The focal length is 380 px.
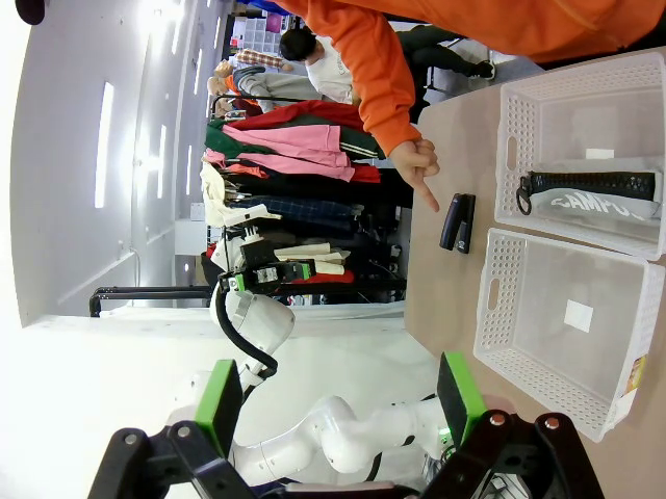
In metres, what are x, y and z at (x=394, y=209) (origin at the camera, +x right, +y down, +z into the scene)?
(0.552, -0.417, 3.409)

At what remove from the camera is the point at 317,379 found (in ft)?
6.400

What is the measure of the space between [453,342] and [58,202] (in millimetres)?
2632

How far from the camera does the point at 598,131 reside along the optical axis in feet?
1.305

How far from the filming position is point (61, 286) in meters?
2.203

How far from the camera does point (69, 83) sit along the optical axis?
204.4cm

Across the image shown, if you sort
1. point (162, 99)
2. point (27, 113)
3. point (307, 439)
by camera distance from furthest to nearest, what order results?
point (162, 99), point (27, 113), point (307, 439)

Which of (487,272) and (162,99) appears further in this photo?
(162,99)

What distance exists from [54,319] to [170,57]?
3.763 m

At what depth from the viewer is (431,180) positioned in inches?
34.53

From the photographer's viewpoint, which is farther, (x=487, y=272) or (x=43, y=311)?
(x=43, y=311)

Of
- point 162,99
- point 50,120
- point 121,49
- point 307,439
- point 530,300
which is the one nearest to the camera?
point 530,300

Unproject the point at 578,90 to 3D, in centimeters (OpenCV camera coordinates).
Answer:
(33.8, -22.8, 41.3)

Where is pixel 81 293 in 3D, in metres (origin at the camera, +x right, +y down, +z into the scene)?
(-1.990, 0.304, 2.507)

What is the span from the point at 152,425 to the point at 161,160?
11.856ft

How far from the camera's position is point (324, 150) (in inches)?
69.43

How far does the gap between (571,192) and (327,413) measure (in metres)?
0.755

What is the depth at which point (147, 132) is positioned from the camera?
148.02 inches

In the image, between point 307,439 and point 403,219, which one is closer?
point 307,439

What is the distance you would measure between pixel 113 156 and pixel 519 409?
3.646m

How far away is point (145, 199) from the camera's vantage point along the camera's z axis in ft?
13.036

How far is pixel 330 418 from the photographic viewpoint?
86.8 centimetres

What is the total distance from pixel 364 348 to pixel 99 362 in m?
1.437
